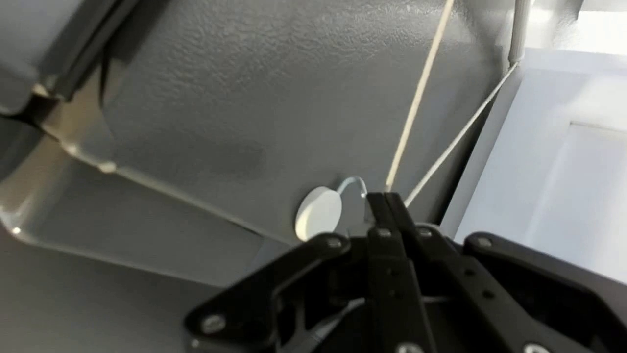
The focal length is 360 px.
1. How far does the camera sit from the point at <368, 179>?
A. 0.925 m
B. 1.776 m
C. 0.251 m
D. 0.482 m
C. 0.251 m
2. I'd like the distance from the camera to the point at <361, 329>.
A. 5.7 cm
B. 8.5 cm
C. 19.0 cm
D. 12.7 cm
B. 8.5 cm
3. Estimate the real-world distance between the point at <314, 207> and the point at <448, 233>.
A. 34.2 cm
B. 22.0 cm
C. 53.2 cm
B. 22.0 cm
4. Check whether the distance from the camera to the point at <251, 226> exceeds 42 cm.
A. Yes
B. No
B. No
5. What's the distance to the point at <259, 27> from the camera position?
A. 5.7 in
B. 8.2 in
A. 5.7 in
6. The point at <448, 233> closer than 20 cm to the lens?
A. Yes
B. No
B. No
